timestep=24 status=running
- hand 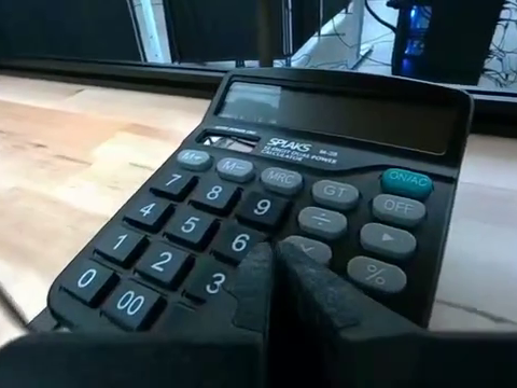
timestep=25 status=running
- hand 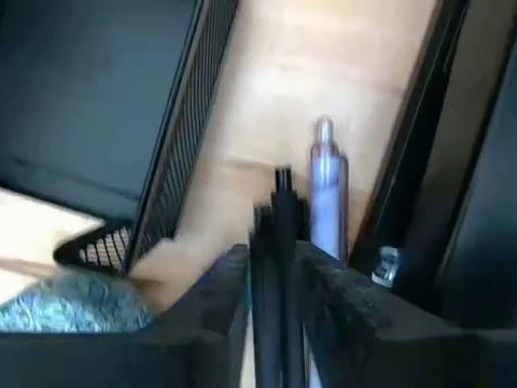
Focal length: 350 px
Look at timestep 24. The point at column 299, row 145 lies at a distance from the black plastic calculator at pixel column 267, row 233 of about 4.4 centimetres.
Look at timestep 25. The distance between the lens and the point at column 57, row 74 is 13.5 centimetres.
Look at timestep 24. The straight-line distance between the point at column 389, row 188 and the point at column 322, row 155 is 2.9 centimetres.
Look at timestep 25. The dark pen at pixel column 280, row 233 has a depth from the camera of 13.2 centimetres.
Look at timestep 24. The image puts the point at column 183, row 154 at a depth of 15.1 centimetres.
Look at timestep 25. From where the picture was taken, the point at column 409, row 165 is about 12.8 centimetres away.
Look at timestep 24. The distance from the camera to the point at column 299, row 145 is 14.8 centimetres.
